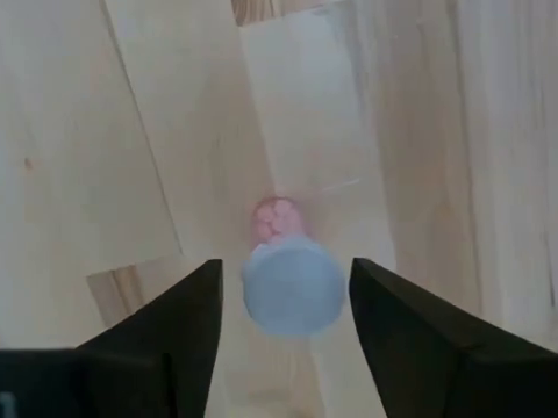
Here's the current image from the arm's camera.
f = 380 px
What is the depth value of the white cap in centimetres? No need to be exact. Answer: about 10 centimetres
